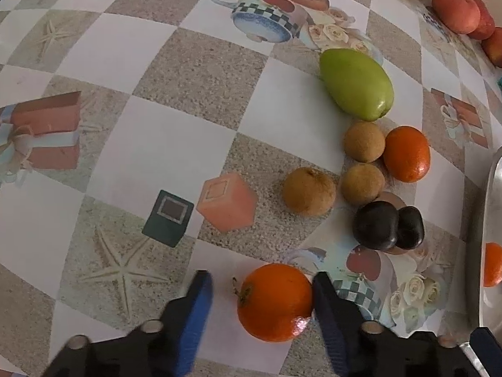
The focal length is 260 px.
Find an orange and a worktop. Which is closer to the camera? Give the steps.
Orange: at (275, 302), depth ≈ 10.3 cm
Worktop: at (178, 78), depth ≈ 13.5 cm
Depths: 10.3 < 13.5
Closer to the camera: orange
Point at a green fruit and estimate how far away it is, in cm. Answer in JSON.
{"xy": [357, 84], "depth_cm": 12.9}
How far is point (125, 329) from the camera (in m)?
0.113
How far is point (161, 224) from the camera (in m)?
0.124
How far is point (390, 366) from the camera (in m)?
0.057
